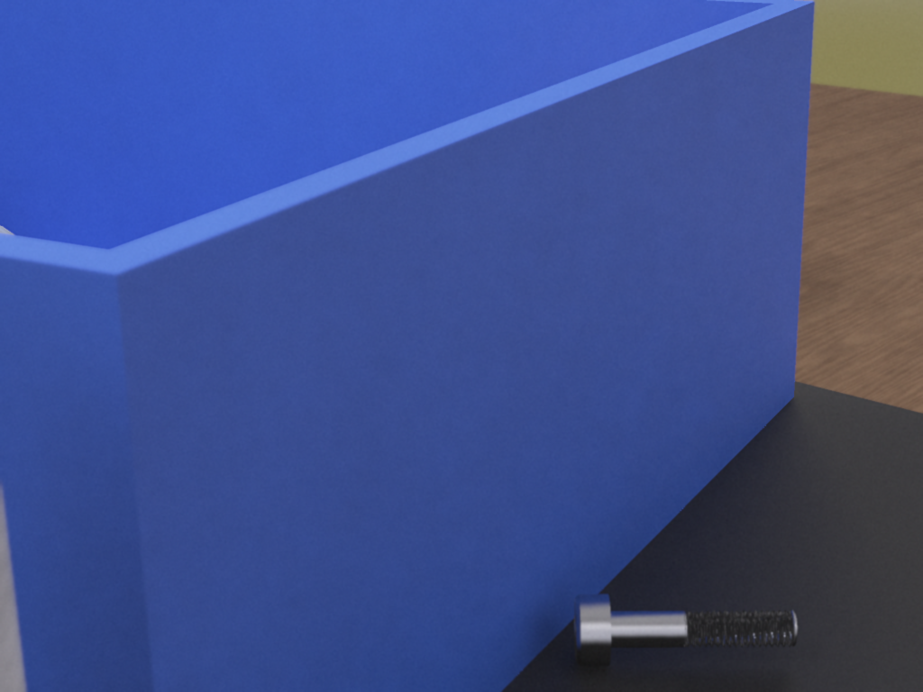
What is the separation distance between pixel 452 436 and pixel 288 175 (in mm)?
270

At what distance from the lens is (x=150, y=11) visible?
22.36 inches

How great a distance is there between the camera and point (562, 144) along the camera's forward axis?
1.083 ft

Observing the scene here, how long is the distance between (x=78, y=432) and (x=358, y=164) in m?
0.07

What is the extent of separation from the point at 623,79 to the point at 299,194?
0.12 m

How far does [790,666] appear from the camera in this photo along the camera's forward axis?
350mm

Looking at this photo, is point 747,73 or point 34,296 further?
point 747,73

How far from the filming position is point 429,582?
0.31 m

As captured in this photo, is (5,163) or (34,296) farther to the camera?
(5,163)

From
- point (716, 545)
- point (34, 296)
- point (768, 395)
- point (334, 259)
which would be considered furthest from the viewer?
point (768, 395)

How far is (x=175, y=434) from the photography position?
0.761ft

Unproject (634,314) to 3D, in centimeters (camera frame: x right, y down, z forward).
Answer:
(4.0, -0.7, 37.7)

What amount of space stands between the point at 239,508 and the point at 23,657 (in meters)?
0.04

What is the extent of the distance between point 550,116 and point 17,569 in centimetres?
14.0

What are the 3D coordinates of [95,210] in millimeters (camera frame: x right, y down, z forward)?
(-136, -51, 608)

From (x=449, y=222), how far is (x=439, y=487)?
0.05 m

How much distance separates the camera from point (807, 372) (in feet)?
9.04

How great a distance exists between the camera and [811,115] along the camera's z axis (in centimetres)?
482.5

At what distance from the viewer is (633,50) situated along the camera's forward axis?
1.589 ft

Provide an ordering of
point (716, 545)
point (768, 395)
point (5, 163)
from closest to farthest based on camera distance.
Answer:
point (716, 545) → point (768, 395) → point (5, 163)

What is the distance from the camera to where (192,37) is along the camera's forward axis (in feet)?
1.84

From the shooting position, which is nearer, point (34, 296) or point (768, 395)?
point (34, 296)

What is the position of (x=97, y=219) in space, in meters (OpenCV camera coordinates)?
(-0.136, -0.047, 0.609)
